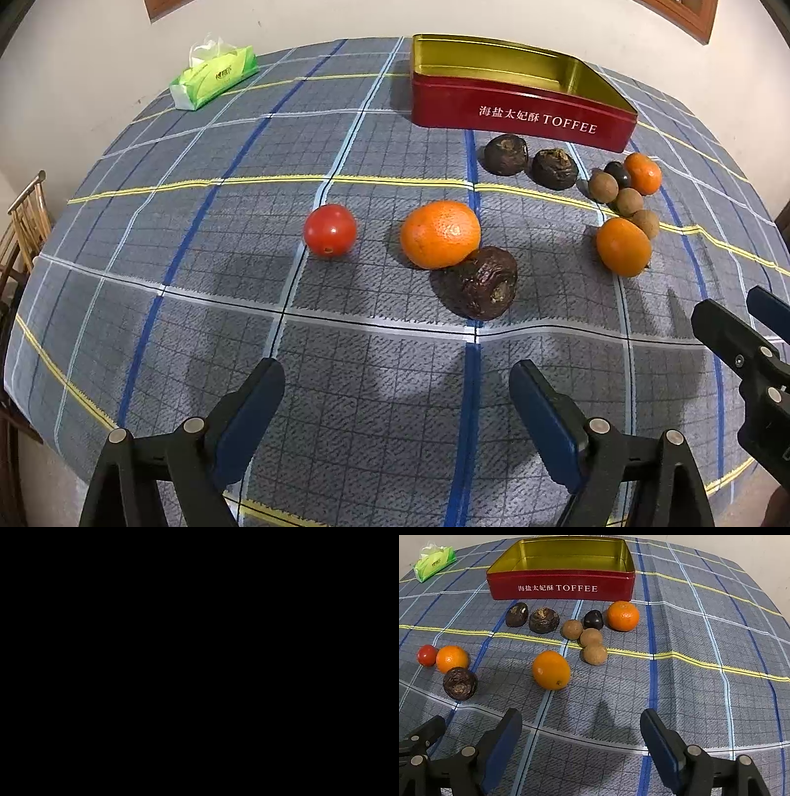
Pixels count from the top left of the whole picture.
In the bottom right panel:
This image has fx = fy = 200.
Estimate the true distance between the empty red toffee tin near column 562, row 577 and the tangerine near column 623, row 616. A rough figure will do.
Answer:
106 millimetres
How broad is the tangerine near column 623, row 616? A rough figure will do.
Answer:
42 millimetres
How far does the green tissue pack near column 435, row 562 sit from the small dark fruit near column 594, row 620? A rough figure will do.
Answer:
526 millimetres
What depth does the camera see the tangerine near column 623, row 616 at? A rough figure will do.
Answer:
227 millimetres
